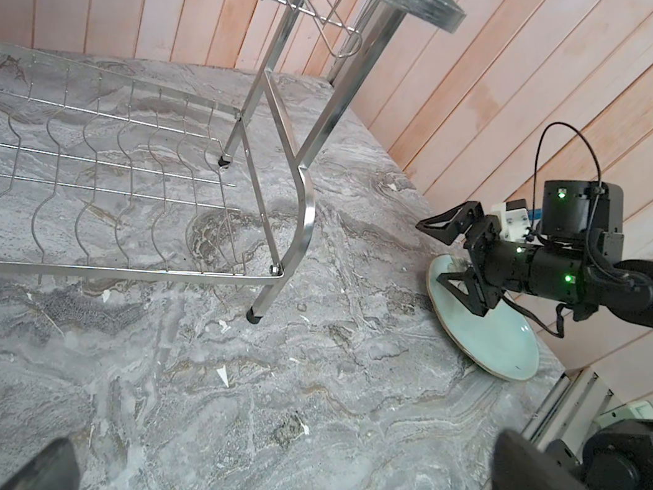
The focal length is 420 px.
what's the side-to-side gap from the fingers to the dish rack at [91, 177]
21.3 centimetres to the left
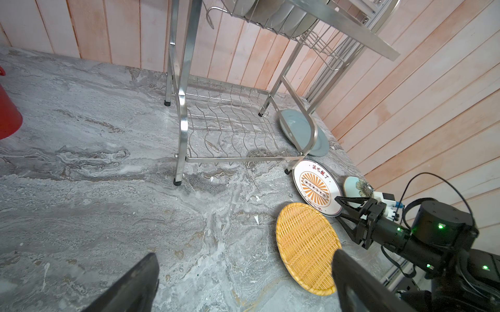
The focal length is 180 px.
what's the side-to-side gap from the fingers to the dish rack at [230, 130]
3.8 centimetres to the left
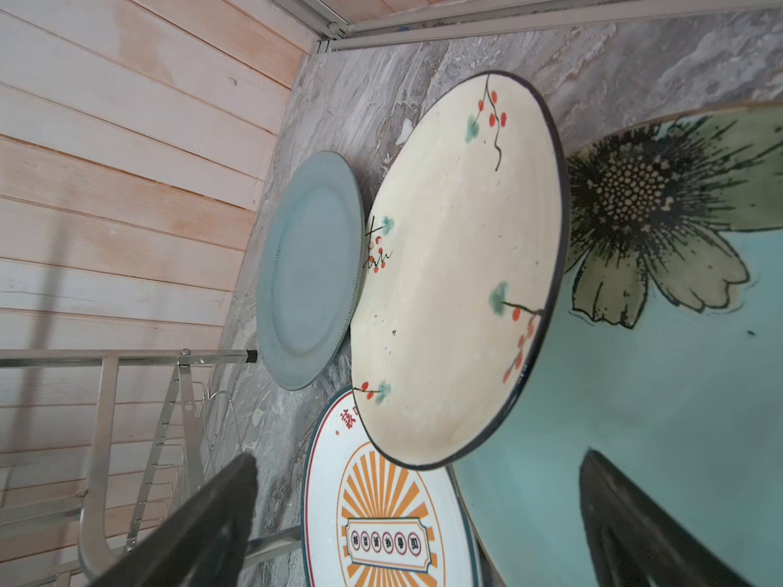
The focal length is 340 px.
what's the side-to-side gap from the fingers to the cream floral plate at [468, 218]
3.1 centimetres to the right
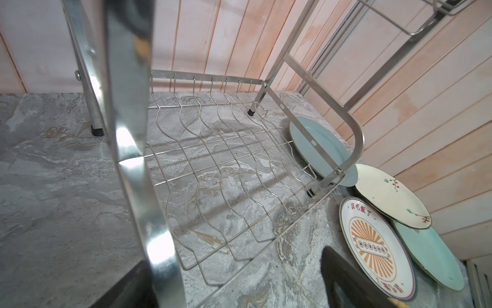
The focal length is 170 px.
what's the side-to-side gap from the fingers to the dish rack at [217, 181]
3.5 centimetres to the left
